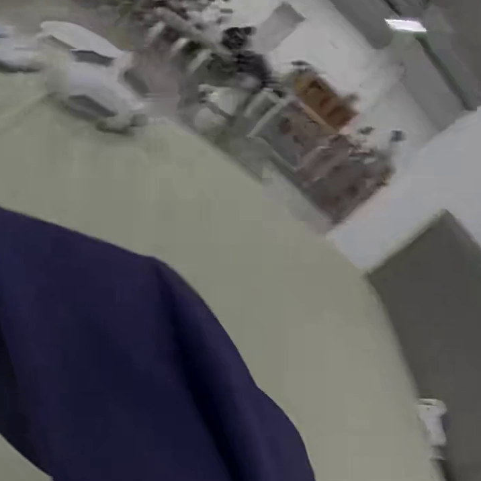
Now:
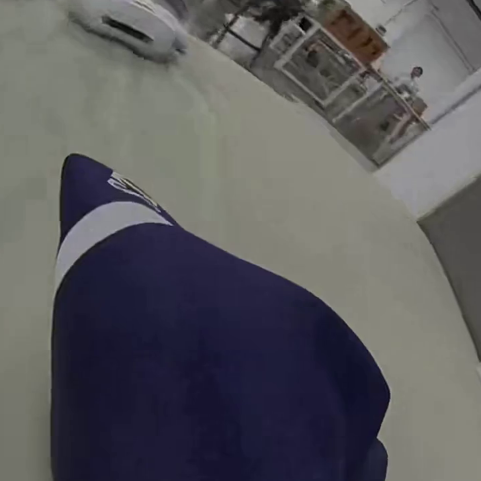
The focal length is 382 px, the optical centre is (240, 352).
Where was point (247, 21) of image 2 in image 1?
[223, 91]
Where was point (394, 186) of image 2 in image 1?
[343, 245]
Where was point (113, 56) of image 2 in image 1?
[80, 129]
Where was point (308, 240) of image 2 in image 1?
[231, 285]
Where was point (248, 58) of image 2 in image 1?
[219, 128]
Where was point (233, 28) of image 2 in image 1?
[209, 98]
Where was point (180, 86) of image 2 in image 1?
[137, 157]
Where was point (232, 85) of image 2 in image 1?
[190, 156]
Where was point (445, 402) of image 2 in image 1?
[371, 429]
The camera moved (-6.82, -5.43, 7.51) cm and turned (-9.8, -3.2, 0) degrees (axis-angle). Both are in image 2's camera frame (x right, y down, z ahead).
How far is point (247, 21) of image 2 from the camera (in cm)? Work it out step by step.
In image 1: (223, 91)
Lens distortion: too large to triangulate
Depth by eye ≈ 207.8 cm
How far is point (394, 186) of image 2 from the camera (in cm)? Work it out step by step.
In image 1: (343, 245)
Lens distortion: too large to triangulate
Depth by eye ≈ 136.6 cm
